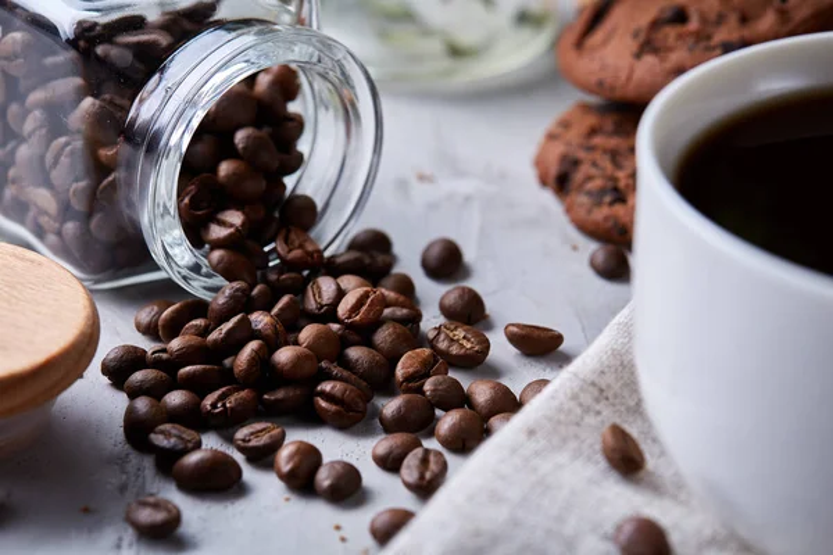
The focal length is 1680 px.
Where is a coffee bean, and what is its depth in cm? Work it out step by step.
Position in the image: (207, 471)
Opposite edges: (172, 472), (242, 471)
Apparent span = sqrt((242 - 172)^2 + (472 - 471)^2) = 70 px
Physical span ≈ 1.2 cm
Distance = focal length * physical span / apparent span = 1680 * 1.2 / 70 = 28.8 cm
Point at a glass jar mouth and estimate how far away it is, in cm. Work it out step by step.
Position in the image: (203, 88)
Opposite edges: (125, 188), (372, 85)
Apparent span = sqrt((372 - 125)^2 + (188 - 85)^2) = 268 px
Physical span ≈ 5.1 cm
Distance = focal length * physical span / apparent span = 1680 * 5.1 / 268 = 32.0 cm
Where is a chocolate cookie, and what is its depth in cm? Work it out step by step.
Position in the image: (593, 168)
Opposite edges: (583, 103), (607, 242)
Apparent span = sqrt((607 - 583)^2 + (242 - 103)^2) = 141 px
Physical span ≈ 3.0 cm
Distance = focal length * physical span / apparent span = 1680 * 3.0 / 141 = 35.7 cm
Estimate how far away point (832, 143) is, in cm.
25.9
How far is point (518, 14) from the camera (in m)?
0.411
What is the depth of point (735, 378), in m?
0.233
